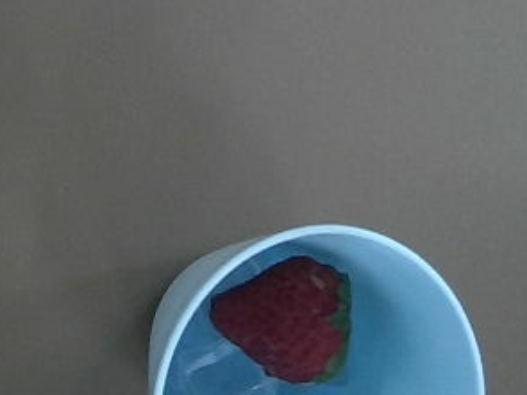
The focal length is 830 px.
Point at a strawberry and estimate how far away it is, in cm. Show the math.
Position in the image: (288, 317)
Edge pixels: (211, 319), (349, 319)
Apparent size = 349 - 211 = 138 px
True size ≈ 4.2 cm
Distance from the camera = focal length × true size / apparent size = 830 × 4.2 / 138 = 25.3 cm
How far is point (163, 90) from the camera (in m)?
0.266
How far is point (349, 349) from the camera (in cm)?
24.5
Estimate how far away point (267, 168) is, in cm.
27.1
